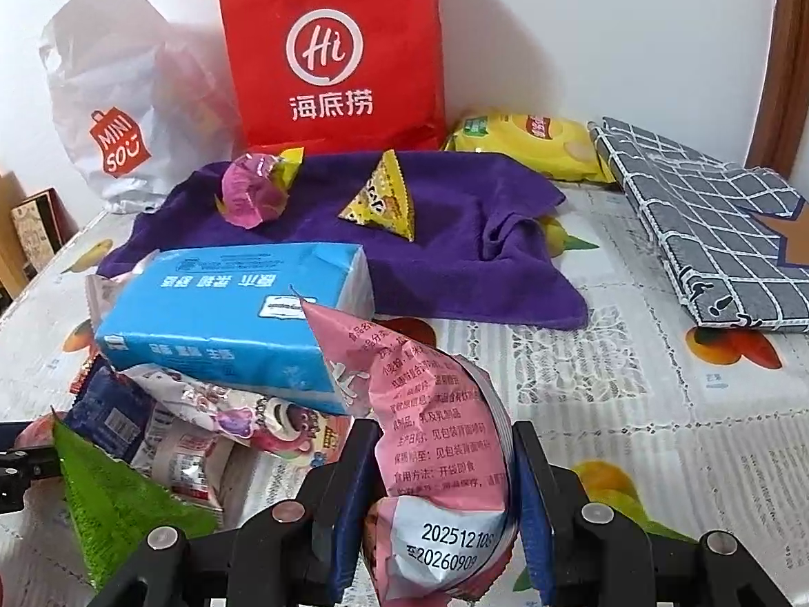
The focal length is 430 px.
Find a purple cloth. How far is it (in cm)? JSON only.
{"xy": [434, 227], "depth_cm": 34.4}
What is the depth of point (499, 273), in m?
0.250
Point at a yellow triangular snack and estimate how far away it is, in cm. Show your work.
Pixel: (386, 196)
Endpoints: (376, 227), (398, 160)
Size in the image = √((398 - 376)² + (227 - 160)²) = 71 px
Real size ≈ 5.6 cm
Distance from the camera = focal length × real size / size in the image = 430 × 5.6 / 71 = 33.9 cm
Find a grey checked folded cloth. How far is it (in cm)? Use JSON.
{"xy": [737, 234], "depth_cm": 31.8}
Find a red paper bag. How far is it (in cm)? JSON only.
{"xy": [331, 54], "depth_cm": 35.3}
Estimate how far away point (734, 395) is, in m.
0.210
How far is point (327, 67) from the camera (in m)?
0.362
